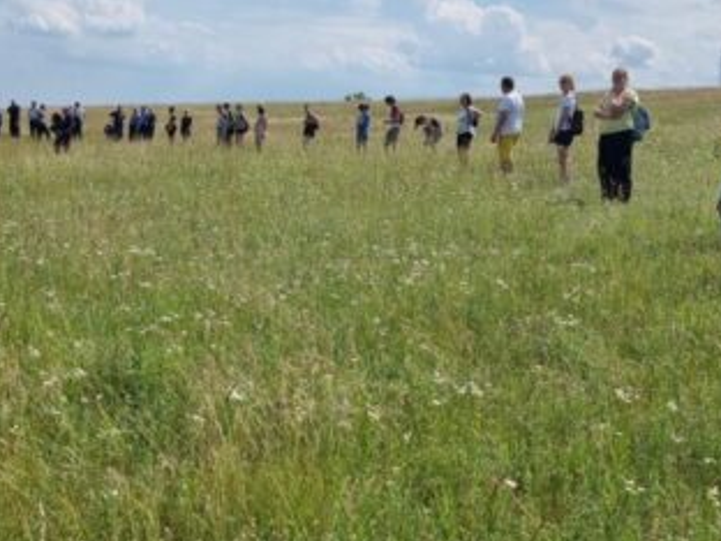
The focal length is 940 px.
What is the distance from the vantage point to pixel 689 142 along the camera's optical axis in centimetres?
2980

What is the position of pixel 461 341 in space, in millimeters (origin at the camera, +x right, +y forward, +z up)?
(618, 5901, -431)

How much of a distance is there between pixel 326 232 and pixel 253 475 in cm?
653

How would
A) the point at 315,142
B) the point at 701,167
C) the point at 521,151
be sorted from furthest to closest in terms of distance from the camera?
the point at 315,142 > the point at 521,151 > the point at 701,167

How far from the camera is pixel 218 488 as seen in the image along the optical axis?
3.61 meters

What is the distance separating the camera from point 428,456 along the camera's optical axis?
13.4 feet

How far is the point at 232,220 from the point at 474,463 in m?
7.40

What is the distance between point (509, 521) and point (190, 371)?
82.8 inches

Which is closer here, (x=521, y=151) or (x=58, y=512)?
(x=58, y=512)

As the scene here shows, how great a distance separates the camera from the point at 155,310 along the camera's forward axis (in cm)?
644

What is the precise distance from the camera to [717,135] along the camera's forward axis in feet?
104

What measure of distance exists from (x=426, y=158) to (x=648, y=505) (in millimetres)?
18219

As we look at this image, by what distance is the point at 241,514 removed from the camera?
349 centimetres

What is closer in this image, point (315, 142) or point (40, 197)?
point (40, 197)

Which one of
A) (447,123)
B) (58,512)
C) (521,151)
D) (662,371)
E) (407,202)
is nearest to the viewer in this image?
(58,512)

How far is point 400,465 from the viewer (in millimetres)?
3941

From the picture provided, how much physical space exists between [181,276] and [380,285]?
5.28 feet

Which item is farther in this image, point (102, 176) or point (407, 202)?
point (102, 176)

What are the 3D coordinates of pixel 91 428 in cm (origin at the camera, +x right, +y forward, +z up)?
(-126, 440, -74)

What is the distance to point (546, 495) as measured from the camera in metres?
3.83

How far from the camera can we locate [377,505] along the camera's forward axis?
3.58 meters

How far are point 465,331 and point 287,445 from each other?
2.25 metres

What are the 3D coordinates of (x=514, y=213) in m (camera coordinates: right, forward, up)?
(1.89, 11.71, 0.71)
